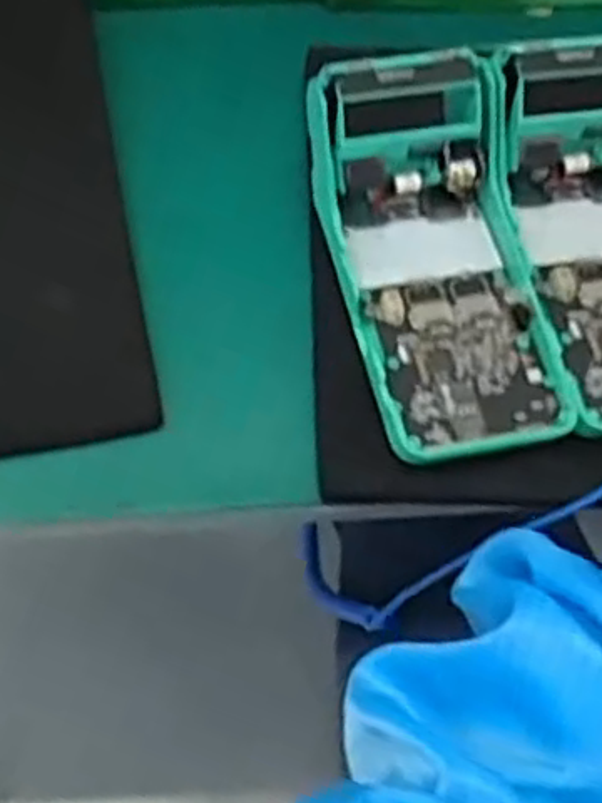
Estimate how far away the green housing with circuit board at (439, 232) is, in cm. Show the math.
Opposite edges: (377, 56), (480, 454)
Actual size ≈ 16.9 cm
Apparent size = √((480 − 377)² + (454 − 56)²) = 411 px
Focal length ≈ 940 px
Distance from the camera = focal length × actual size ÷ apparent size = 940 × 16.9 ÷ 411 = 38.7 cm
